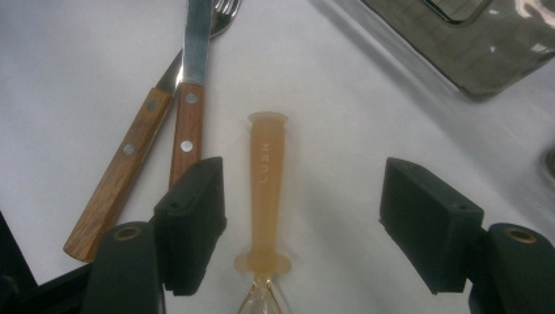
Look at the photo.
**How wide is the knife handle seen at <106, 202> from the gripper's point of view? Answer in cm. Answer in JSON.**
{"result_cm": 1.5}

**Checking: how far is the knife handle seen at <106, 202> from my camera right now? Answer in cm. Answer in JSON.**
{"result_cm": 14.6}

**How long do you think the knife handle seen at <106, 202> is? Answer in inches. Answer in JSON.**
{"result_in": 3.8}

